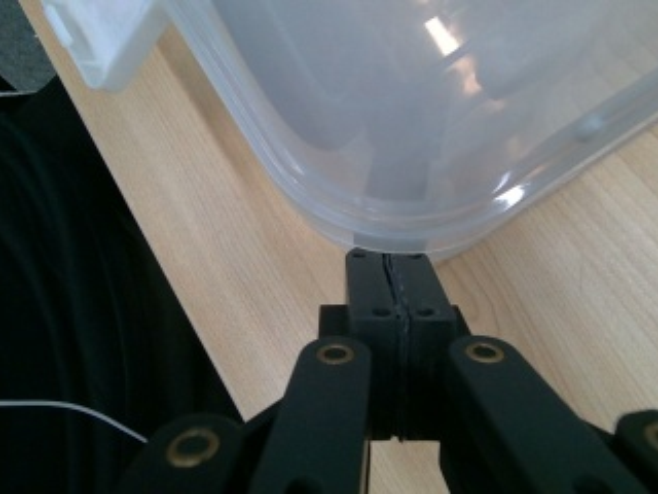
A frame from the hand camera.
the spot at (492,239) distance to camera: 20.2 cm
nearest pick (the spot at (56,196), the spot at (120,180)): The spot at (120,180)
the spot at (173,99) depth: 24.4 cm
